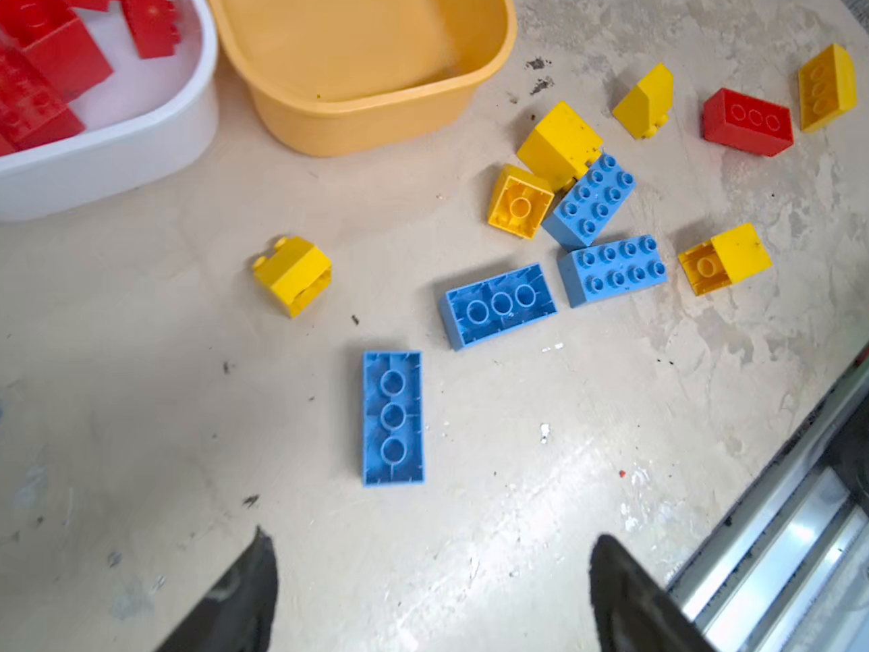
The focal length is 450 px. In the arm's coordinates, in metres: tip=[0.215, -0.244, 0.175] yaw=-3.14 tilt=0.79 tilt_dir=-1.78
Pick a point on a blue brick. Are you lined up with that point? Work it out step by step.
Blue brick: pixel (490, 307)
Going straight down, the gripper lands at: (366, 489)
Error right in the picture ≈ 0.067 m
Error up in the picture ≈ 0.093 m
Picture right, in the arm's axes = (cos(yaw), sin(yaw)) = (cos(-3.14), sin(-3.14)) = (-1.000, -0.002)
Picture up, in the arm's axes = (-sin(yaw), cos(yaw)) = (0.002, -1.000)
Move = error right × picture right + error up × picture up = 0.067 × (-1.000, -0.002) + 0.093 × (0.002, -1.000) = (-0.067, -0.093) m
Goal = tip + move = (0.215, -0.244) + (-0.067, -0.093) = (0.148, -0.337) m
Length of the move = √((-0.067)² + (-0.093)²) = 0.115 m
Lined up (within 0.02 m)? 0.115 ≥ 0.02, so no
